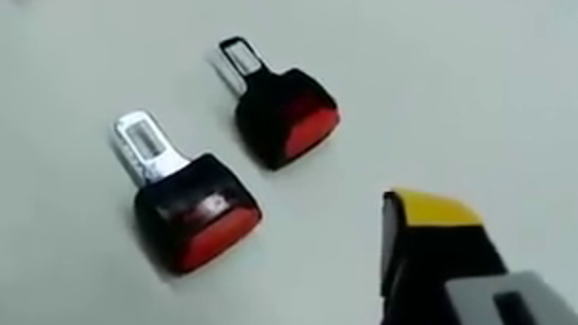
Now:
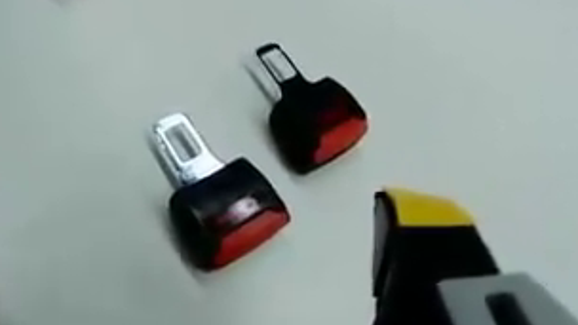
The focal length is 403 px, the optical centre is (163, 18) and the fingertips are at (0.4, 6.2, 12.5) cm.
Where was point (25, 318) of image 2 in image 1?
out of view
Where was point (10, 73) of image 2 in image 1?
out of view
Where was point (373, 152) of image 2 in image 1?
[344, 144]
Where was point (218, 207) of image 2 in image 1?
[185, 206]
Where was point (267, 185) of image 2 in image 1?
[235, 181]
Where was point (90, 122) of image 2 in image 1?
[50, 121]
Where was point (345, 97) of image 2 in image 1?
[314, 88]
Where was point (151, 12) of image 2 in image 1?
[110, 10]
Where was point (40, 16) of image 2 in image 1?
out of view
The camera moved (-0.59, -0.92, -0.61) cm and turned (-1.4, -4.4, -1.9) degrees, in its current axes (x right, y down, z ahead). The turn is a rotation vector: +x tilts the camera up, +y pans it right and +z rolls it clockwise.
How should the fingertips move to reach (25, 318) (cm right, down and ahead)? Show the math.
Same point in image 1: out of view, so can't triangulate
Estimated depth ≈ 15.0 cm
Right of the camera ≈ -6.9 cm
Down from the camera ≈ 14.9 cm
From the fingertips = (right, down, depth) - fingertips = (-6.9, 14.9, 15.0) - (0.4, 6.2, 12.5) = (-7.3, 8.7, 2.5) cm
Is that point where the fingertips would close? no
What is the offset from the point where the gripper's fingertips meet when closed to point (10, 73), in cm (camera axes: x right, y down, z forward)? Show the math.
Same point in image 1: out of view, so can't triangulate
Estimated depth ≈ 24.6 cm
Right of the camera ≈ -9.9 cm
Down from the camera ≈ 3.6 cm
From the fingertips = (right, down, depth) - fingertips = (-9.9, 3.6, 24.6) - (0.4, 6.2, 12.5) = (-10.3, -2.6, 12.1) cm
Is that point where the fingertips would close? no
